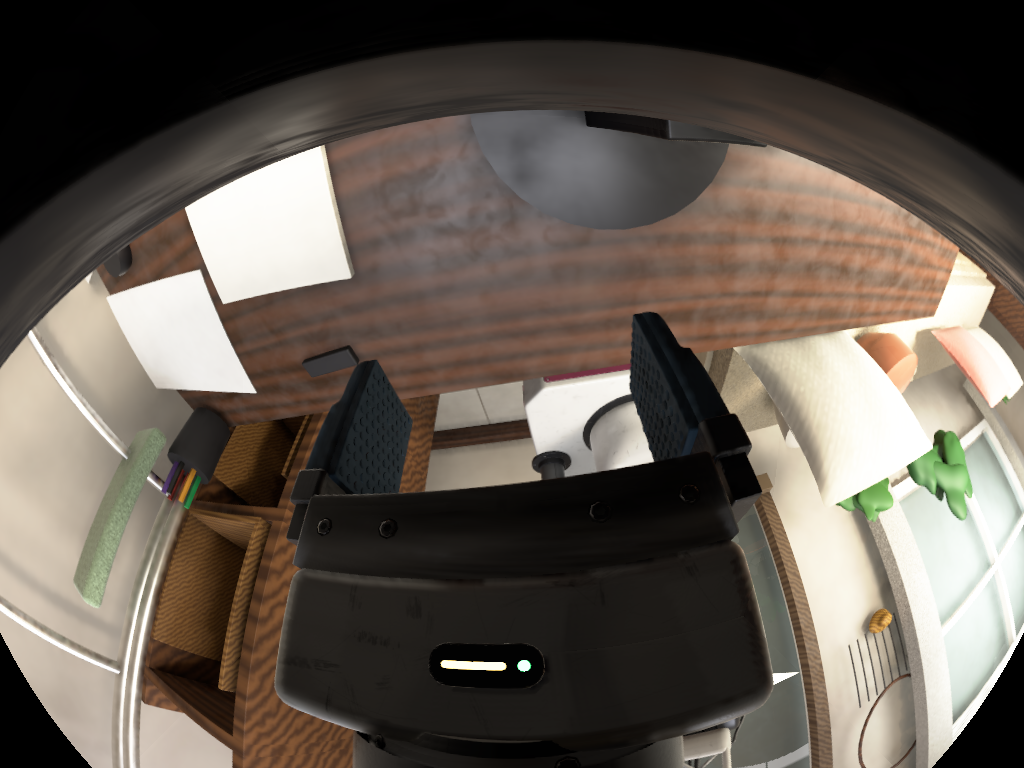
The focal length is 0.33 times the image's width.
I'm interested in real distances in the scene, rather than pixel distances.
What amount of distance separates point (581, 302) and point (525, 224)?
11.6 cm

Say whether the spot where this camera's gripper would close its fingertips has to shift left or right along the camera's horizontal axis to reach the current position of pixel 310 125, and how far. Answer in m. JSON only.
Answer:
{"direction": "left", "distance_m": 0.024}

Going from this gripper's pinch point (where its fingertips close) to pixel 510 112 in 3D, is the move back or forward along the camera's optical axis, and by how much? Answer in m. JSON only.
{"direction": "forward", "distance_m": 0.102}

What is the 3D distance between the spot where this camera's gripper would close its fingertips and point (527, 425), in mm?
1566

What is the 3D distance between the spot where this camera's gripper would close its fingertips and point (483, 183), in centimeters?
25.2

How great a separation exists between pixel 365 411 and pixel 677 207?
34.6cm

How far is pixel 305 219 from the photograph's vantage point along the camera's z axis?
11.41 inches

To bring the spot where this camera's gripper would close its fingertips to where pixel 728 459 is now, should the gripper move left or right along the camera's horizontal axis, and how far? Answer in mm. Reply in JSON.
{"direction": "right", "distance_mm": 51}

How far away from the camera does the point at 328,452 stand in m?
0.092

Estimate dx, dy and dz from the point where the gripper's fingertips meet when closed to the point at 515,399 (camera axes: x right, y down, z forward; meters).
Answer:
(0.018, 0.077, 1.487)

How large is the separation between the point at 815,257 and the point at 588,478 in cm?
52.3

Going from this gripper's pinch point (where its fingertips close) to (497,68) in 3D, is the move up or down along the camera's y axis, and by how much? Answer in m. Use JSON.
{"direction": "up", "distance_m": 0.020}

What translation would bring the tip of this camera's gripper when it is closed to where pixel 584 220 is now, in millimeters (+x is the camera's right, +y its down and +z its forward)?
(73, -159, 178)

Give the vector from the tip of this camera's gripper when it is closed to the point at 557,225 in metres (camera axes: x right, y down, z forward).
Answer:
(0.048, -0.159, 0.194)

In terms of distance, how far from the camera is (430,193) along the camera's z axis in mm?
297

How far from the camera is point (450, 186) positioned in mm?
294

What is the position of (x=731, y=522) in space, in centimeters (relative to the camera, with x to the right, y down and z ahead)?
(4.0, 2.5, 5.1)

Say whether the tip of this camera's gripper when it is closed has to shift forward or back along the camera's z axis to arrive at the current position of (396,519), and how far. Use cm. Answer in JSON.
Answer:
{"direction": "back", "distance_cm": 6.6}

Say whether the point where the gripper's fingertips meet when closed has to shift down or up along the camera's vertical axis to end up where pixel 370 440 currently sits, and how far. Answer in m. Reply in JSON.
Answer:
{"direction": "down", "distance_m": 0.023}

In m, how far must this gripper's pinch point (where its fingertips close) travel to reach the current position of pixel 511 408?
1.535
